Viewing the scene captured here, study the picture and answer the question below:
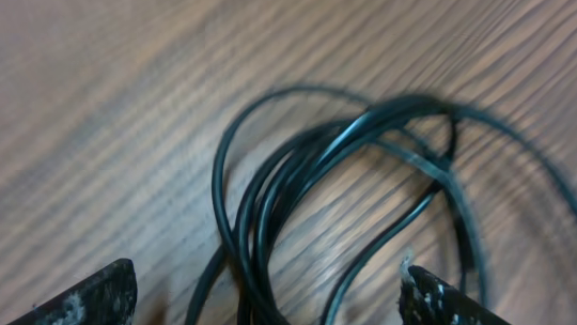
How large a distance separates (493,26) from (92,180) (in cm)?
24.0

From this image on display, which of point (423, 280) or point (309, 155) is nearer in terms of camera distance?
point (423, 280)

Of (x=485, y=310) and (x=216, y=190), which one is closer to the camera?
(x=485, y=310)

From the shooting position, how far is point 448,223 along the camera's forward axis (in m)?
0.169

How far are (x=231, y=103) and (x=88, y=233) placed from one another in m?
0.088

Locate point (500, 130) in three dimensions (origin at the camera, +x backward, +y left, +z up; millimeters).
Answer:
(-190, -114, 17)

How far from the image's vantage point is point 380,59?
0.195 meters

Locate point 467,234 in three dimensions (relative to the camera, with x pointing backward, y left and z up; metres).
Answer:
(-0.169, -0.085, -0.034)

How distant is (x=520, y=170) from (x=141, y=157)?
0.191 metres

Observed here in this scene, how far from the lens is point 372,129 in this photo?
0.514 ft

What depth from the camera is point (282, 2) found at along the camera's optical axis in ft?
0.653

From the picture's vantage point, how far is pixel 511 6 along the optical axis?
0.221m

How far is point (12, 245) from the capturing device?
0.460ft

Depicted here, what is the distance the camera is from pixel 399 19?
0.206 meters

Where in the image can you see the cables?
[273,191]

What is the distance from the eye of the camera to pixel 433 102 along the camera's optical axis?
18.6 centimetres

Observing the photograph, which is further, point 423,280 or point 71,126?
point 71,126

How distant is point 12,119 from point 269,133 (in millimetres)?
122
